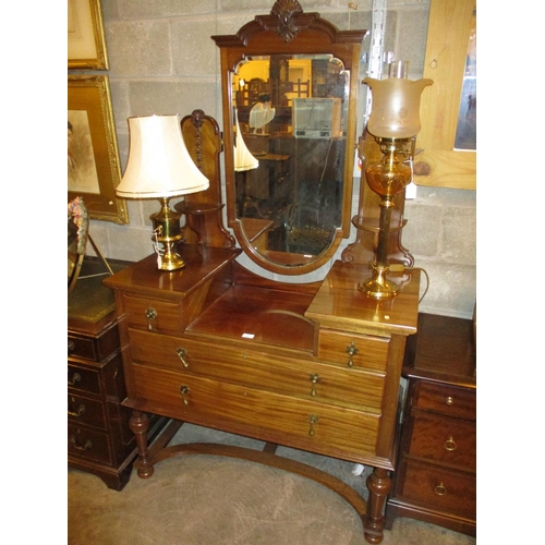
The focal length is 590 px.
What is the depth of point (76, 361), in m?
1.996
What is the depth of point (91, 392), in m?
2.034
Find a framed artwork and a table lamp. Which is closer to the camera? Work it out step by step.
Framed artwork: pixel (93, 148), depth ~ 228.9 cm
Table lamp: pixel (392, 161), depth ~ 170.1 cm
Comparison: 170.1 < 228.9
Answer: table lamp
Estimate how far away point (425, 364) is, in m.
1.811
